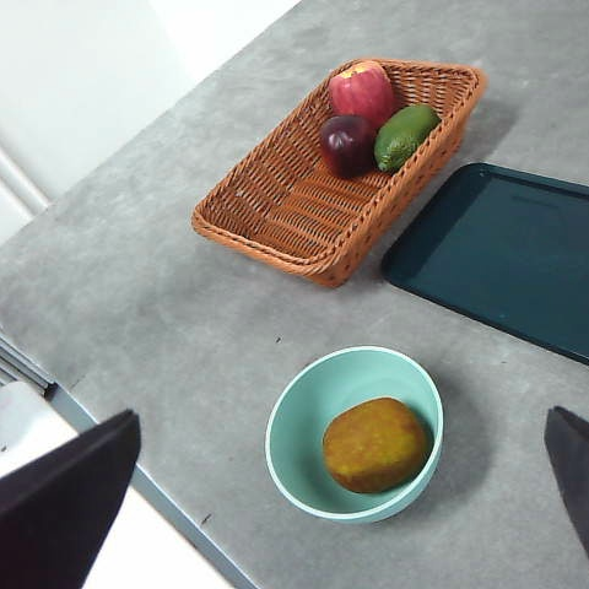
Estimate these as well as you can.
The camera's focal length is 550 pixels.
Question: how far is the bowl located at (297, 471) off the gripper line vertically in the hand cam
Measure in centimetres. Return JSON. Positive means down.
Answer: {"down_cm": 18.1}

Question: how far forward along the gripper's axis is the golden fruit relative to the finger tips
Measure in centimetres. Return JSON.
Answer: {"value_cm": 19.3}

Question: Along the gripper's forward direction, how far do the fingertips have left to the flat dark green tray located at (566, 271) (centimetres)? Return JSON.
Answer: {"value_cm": 31.7}

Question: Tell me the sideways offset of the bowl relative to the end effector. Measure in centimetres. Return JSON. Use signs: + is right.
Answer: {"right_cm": -3.1}

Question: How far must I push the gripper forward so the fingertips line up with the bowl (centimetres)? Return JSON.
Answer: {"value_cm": 20.7}

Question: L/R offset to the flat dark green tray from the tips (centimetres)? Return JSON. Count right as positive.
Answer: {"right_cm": 17.9}

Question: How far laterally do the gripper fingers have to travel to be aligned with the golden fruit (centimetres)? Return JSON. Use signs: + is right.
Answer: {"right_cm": 2.1}

